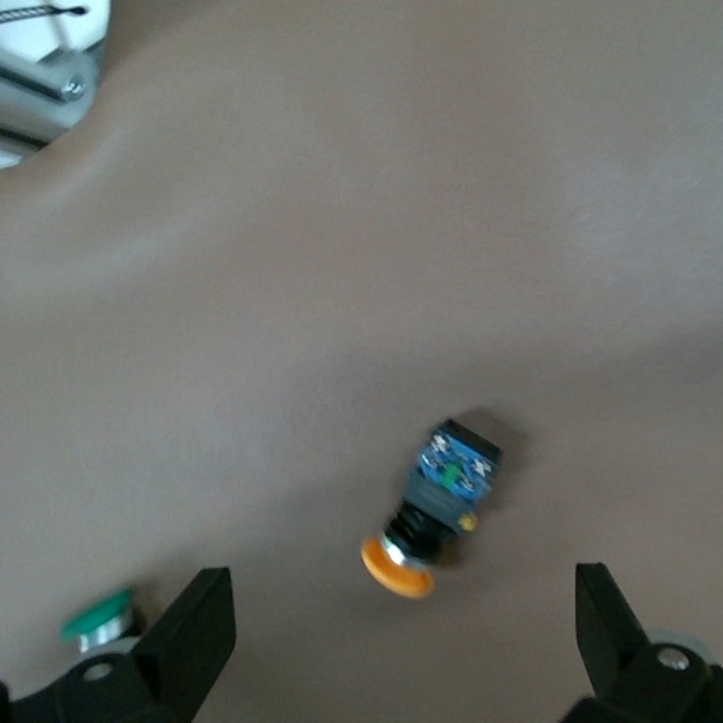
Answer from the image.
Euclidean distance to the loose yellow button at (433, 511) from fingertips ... 110 mm
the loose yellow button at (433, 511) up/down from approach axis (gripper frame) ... 22 mm down
